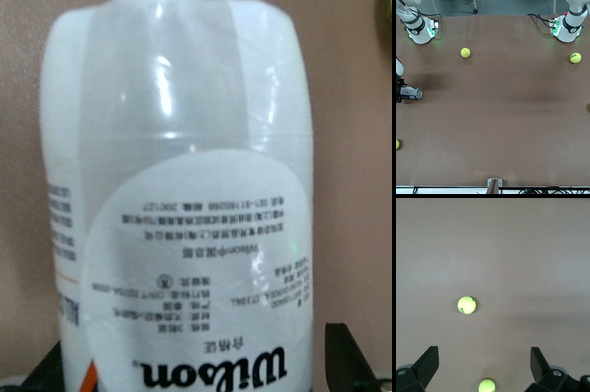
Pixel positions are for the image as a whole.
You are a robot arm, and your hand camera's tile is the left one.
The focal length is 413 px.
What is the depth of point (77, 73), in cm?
9.3
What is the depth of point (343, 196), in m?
0.18
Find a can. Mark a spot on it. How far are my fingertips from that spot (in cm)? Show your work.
Where the fingertips would meet: at (209, 332), depth ≈ 16.4 cm
Can: at (180, 235), depth ≈ 9.2 cm
Forward = object depth - fingertip depth = 9.2 - 16.4 = -7.2 cm
Right of the fingertips ≈ -0.1 cm
Down from the fingertips ≈ -4.8 cm
Total distance = sqrt(forward^2 + right^2 + down^2) = sqrt((-7.2)^2 + (-0.1)^2 + (-4.8)^2) = 8.7 cm
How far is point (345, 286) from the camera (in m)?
0.18
